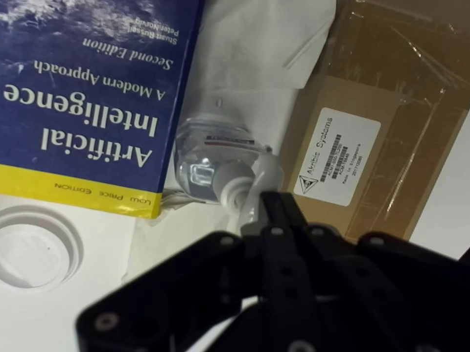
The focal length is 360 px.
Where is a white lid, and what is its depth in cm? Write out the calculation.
Location: (29, 248)
Endpoints: (30, 207), (30, 292)
Apparent size = 292 − 207 = 85 px
Actual size ≈ 8.4 cm
Depth = focal length × actual size ÷ apparent size = 360 × 8.4 ÷ 85 = 35.6 cm
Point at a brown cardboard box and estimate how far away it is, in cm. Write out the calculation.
Location: (386, 97)
Endpoints: (313, 71), (456, 135)
Apparent size = √((456 − 313)² + (135 − 71)²) = 157 px
Actual size ≈ 13.1 cm
Depth = focal length × actual size ÷ apparent size = 360 × 13.1 ÷ 157 = 30.0 cm
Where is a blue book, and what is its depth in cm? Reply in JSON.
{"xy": [51, 76], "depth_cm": 25.6}
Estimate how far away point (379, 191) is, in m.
0.316
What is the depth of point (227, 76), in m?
0.315
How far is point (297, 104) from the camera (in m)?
0.326
